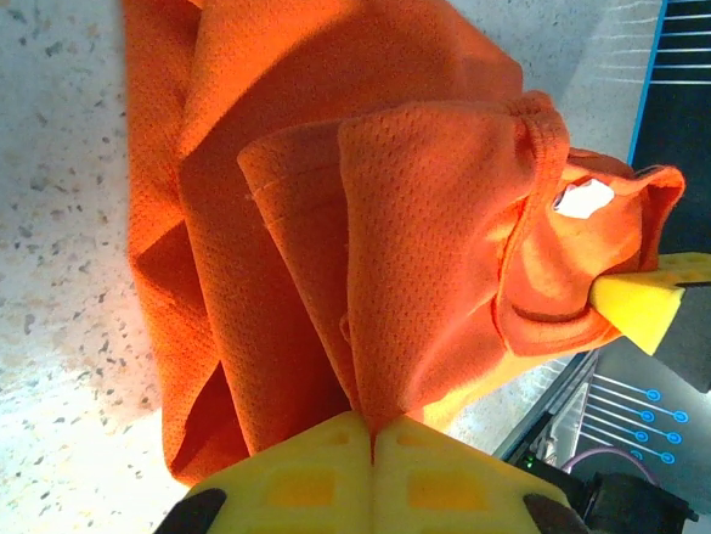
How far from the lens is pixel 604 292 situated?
0.224 meters

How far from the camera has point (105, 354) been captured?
0.131m

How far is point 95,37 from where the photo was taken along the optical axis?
111 mm

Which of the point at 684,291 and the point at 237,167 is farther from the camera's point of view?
the point at 684,291

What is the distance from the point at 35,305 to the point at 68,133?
4.2 cm

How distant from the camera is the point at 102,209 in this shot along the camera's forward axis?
0.399 feet

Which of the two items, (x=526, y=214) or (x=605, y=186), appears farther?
(x=605, y=186)

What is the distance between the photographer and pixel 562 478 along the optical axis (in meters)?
0.456

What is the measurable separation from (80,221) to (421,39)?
0.114 m

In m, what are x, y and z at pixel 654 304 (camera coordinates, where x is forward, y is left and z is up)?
(0.211, -0.136, -0.017)

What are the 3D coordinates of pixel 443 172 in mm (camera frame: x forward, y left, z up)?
(90, -17, 18)

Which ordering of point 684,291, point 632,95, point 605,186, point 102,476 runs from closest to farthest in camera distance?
1. point 102,476
2. point 605,186
3. point 684,291
4. point 632,95

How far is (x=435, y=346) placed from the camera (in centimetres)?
9.3

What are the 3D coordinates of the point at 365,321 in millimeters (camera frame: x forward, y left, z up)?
(88, -2, -10)

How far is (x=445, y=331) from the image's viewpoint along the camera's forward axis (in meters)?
0.094

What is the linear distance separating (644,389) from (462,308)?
72.1cm

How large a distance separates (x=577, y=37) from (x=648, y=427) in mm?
592

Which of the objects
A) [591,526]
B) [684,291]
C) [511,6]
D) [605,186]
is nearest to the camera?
[605,186]

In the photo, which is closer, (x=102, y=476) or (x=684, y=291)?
(x=102, y=476)

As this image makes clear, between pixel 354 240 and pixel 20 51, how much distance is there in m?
0.083

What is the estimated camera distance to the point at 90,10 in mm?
109

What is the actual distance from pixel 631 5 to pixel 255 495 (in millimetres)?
527

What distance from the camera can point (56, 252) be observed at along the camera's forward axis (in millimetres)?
116
